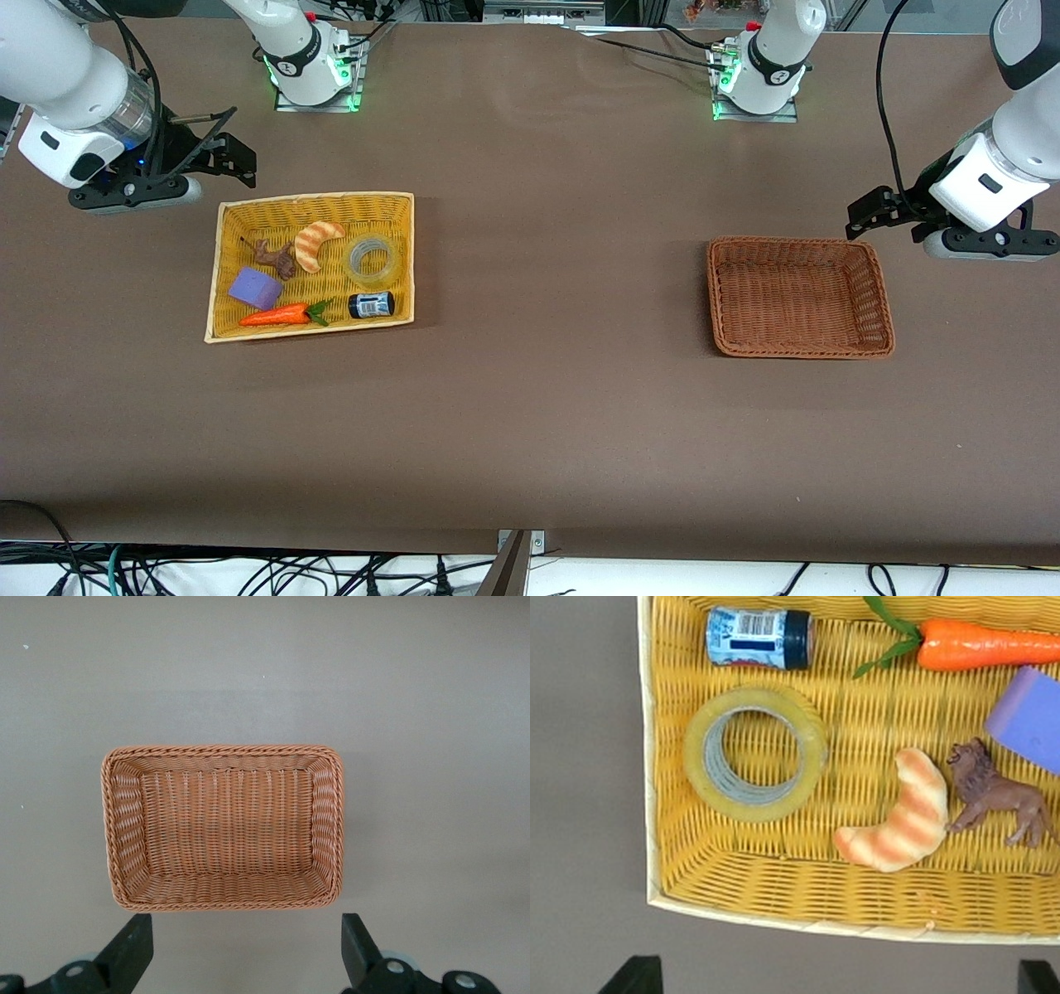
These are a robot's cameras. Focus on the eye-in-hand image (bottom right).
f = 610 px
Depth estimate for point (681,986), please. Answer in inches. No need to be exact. 25 in
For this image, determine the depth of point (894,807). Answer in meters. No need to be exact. 0.52 m
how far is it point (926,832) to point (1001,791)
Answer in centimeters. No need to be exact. 7 cm
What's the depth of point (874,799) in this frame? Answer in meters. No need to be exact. 0.54 m
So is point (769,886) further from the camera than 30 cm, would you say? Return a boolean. true
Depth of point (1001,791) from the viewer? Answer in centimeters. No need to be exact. 49 cm
